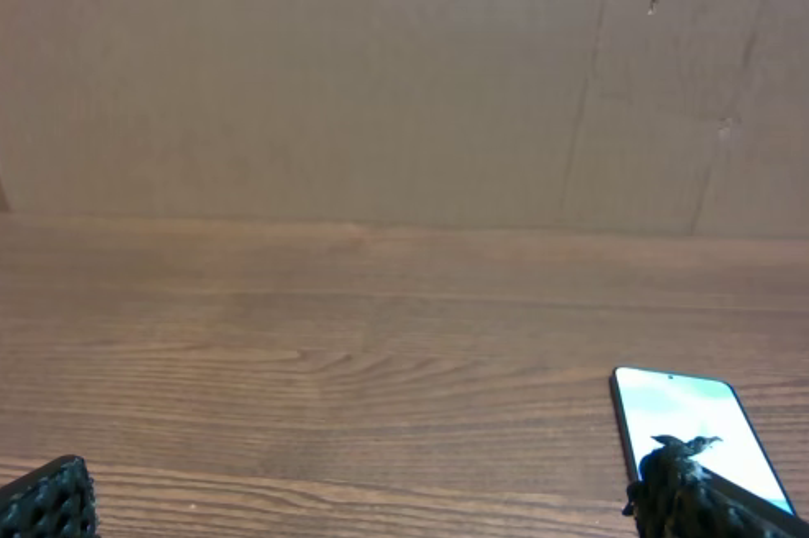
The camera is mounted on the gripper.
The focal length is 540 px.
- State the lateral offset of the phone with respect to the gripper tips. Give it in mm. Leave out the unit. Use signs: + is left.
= -216
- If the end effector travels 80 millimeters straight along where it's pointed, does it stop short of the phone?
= Yes
